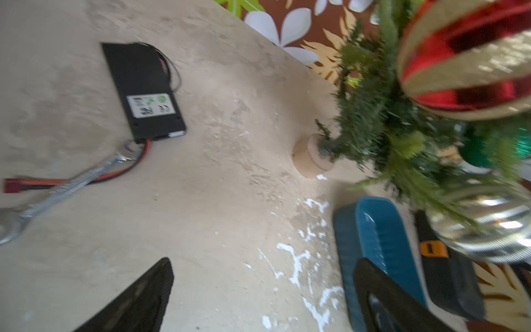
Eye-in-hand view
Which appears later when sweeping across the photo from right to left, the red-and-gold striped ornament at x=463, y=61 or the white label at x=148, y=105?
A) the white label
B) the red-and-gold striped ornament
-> A
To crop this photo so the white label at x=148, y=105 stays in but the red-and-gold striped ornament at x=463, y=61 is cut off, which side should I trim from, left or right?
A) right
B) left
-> A
